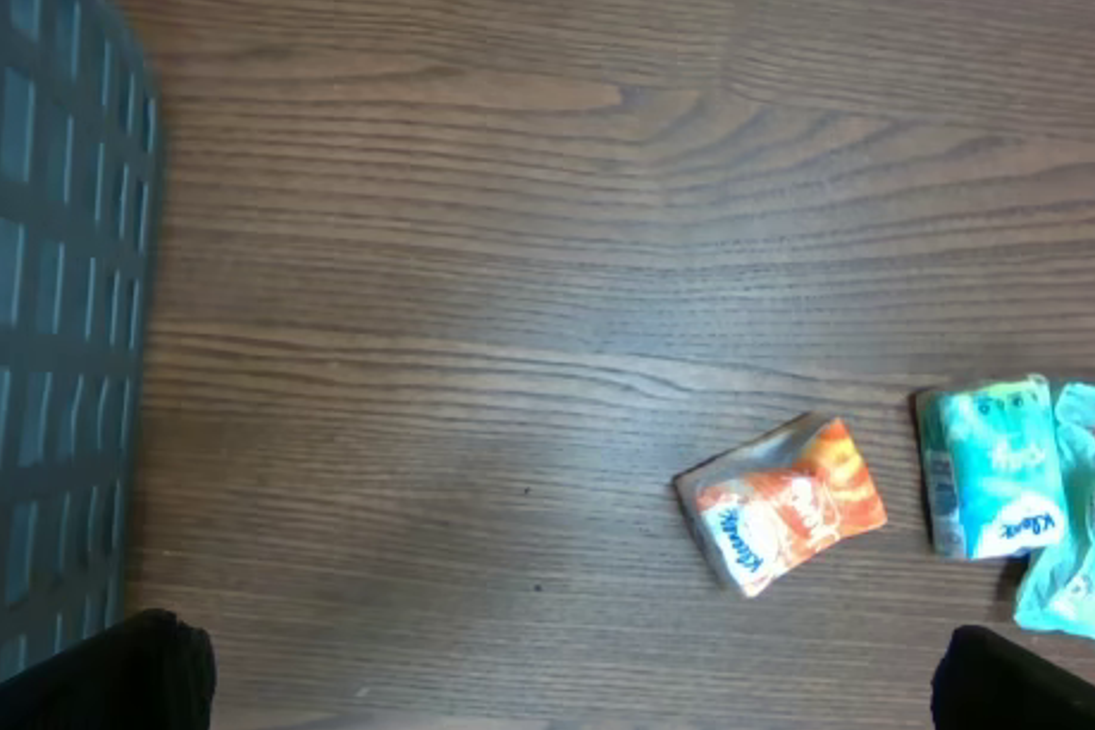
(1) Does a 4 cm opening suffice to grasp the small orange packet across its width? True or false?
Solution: False
